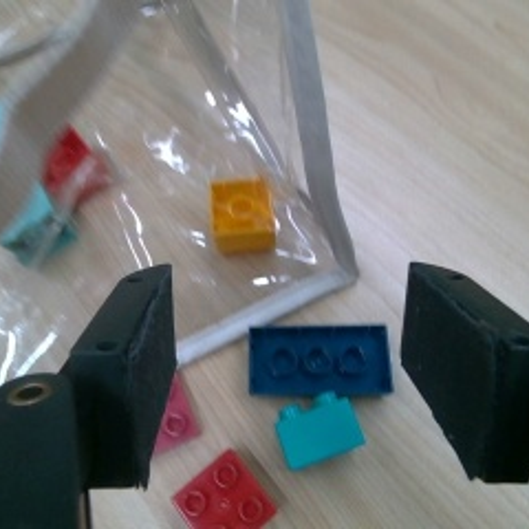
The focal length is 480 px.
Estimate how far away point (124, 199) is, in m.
0.27
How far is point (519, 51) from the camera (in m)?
0.30
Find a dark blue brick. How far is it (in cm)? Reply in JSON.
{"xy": [322, 360], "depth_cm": 22.0}
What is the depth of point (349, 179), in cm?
26.8
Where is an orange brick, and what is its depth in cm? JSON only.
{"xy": [243, 214], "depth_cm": 23.7}
